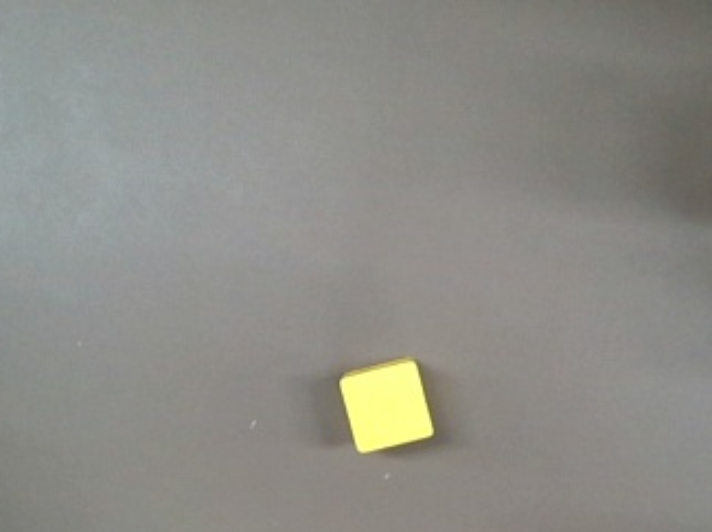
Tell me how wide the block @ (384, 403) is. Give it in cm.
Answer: Around 5.1 centimetres, I'd say.
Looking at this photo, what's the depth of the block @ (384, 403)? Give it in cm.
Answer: About 53.5 centimetres from the camera.
